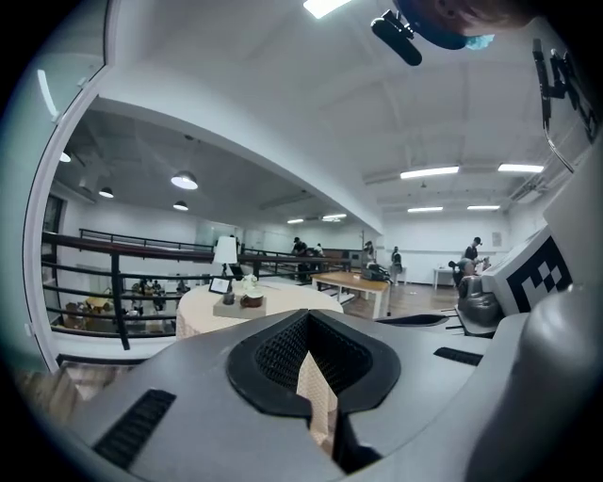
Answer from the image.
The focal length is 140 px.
Tell me the distance between the camera and the surface at (417, 152). Measure in meters.
=> 2.50 metres
Checking: how far is the surface at (350, 125) from my camera right now in meters?
=> 2.29 metres
What depth does the camera see the surface at (289, 118) at in meters?
=> 1.79 metres
What's the front-to-back distance from the surface at (361, 279) to the surface at (335, 230), relative to the camera in meters?
=> 4.15 metres
Does the surface at (276, 168) lie farther from the camera than the surface at (279, 233)? (yes/no)
=> no
How far does the surface at (335, 230) sit from the surface at (417, 152) in meters?
=> 4.08 metres
How far would I have to move to get from the surface at (276, 168) to the surface at (350, 125) in a straight line in meters?
=> 1.91 metres
